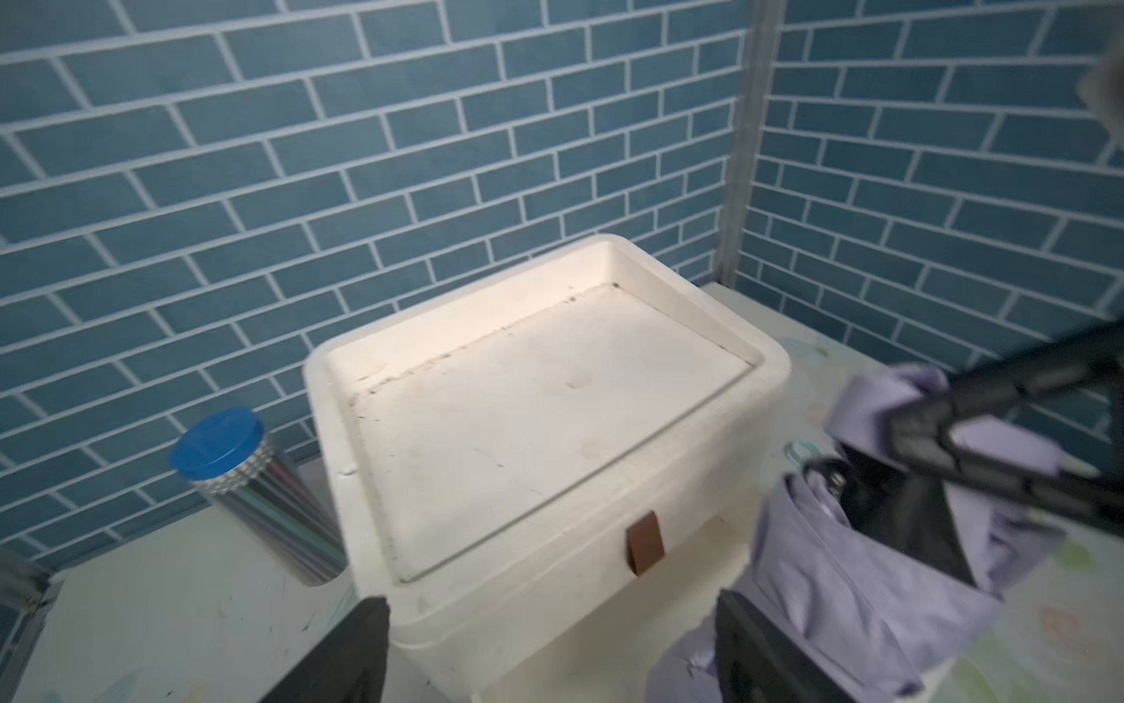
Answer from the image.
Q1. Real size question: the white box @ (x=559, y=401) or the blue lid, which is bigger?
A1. The white box

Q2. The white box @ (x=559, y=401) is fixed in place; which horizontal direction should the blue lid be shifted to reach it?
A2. Right

